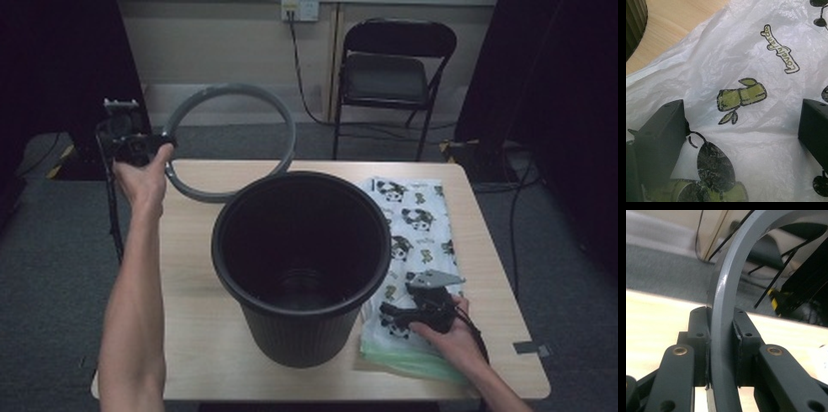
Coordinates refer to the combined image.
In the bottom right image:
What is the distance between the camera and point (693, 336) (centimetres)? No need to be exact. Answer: 8 centimetres
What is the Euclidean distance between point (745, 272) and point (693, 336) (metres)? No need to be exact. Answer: 1.79 metres
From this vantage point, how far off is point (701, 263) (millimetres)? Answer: 1608 millimetres
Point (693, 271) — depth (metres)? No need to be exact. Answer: 1.50 metres
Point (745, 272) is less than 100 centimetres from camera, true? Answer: no
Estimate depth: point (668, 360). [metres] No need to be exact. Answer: 0.06 metres
